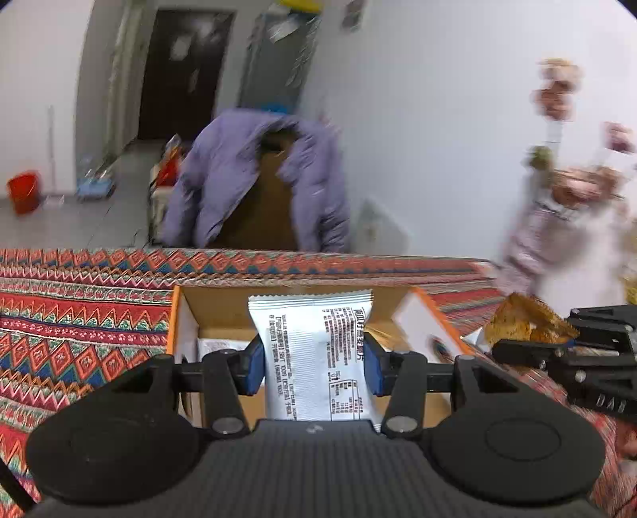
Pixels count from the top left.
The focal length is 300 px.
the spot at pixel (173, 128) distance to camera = 370.8 cm
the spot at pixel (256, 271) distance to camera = 48.0 cm
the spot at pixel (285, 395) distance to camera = 12.3 cm
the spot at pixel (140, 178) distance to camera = 254.1 cm
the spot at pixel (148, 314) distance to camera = 34.2 cm
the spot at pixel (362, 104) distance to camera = 154.1 cm
